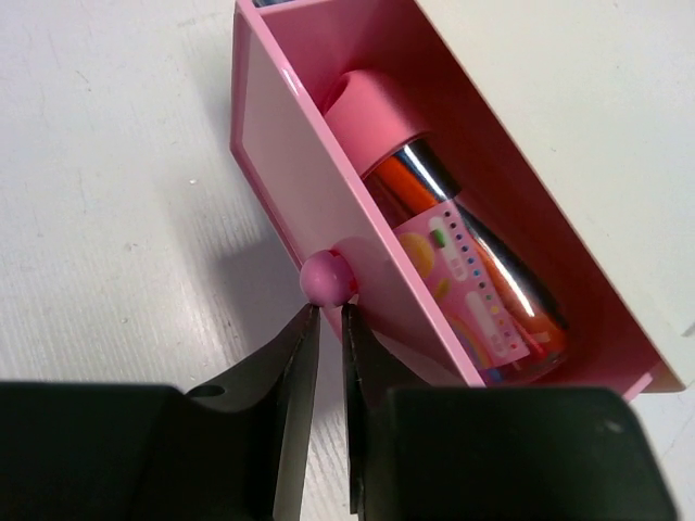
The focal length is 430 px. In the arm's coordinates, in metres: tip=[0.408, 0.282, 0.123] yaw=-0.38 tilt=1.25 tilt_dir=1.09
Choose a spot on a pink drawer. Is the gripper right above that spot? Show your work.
Pink drawer: pixel (295, 46)
Where the gripper would land: (329, 314)
Error right in the image ≈ -0.024 m
Error up in the image ≈ 0.078 m
Image right, in the arm's axes = (cos(yaw), sin(yaw)) = (cos(-0.38), sin(-0.38)) = (0.929, -0.371)
Image up, in the arm's axes = (-sin(yaw), cos(yaw)) = (0.371, 0.929)
Move = error right × image right + error up × image up = -0.024 × (0.929, -0.371) + 0.078 × (0.371, 0.929) = (0.007, 0.081) m
New position = tip + move = (0.408, 0.282) + (0.007, 0.081) = (0.415, 0.363) m
Length of the move = √(0.007² + 0.081²) = 0.081 m
Lined up (within 0.02 m)? 0.081 ≥ 0.02, so no
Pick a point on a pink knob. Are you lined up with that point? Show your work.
Pink knob: pixel (327, 279)
Where the gripper would land: (329, 314)
Error right in the image ≈ -0.006 m
Error up in the image ≈ 0.006 m
Image right, in the arm's axes = (cos(yaw), sin(yaw)) = (cos(-0.38), sin(-0.38)) = (0.929, -0.371)
Image up, in the arm's axes = (-sin(yaw), cos(yaw)) = (0.371, 0.929)
Move = error right × image right + error up × image up = -0.006 × (0.929, -0.371) + 0.006 × (0.371, 0.929) = (-0.003, 0.008) m
New position = tip + move = (0.408, 0.282) + (-0.003, 0.008) = (0.405, 0.290) m
Length of the move = √((-0.003)² + 0.008²) = 0.009 m
Lined up (within 0.02 m)? 0.009 < 0.02, so yes
